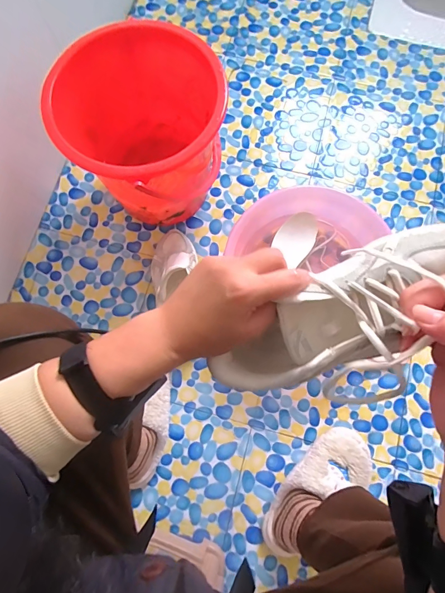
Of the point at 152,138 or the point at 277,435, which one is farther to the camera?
the point at 152,138

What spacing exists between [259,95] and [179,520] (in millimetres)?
1016

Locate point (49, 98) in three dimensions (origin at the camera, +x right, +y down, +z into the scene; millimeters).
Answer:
(-293, -334, 580)

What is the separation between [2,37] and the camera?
0.610 meters

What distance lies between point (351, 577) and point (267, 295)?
1.021 feet

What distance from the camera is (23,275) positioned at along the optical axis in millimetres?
793

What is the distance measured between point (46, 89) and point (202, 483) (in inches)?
30.67

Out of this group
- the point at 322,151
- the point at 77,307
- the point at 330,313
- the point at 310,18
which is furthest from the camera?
the point at 310,18

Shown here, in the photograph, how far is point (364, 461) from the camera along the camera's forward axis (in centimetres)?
64.6

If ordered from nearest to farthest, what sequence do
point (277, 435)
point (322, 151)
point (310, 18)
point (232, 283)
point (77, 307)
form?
1. point (232, 283)
2. point (277, 435)
3. point (77, 307)
4. point (322, 151)
5. point (310, 18)

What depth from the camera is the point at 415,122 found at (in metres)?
0.888

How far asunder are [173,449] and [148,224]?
0.507 metres

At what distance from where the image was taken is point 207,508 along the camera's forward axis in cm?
67.8

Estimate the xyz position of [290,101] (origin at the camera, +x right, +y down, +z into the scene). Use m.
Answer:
(0.178, -0.514, 0.901)

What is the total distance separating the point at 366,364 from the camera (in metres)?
0.254

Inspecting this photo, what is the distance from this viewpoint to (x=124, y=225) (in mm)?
826

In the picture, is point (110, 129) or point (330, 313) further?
point (110, 129)

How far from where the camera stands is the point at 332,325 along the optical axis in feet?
0.970

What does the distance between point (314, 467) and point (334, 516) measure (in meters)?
0.130

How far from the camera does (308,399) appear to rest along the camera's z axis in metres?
0.731

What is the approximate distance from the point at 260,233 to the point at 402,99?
0.552 metres

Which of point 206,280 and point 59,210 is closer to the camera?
point 206,280

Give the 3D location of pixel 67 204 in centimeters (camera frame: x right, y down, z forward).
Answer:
(-38.2, -22.5, 84.2)
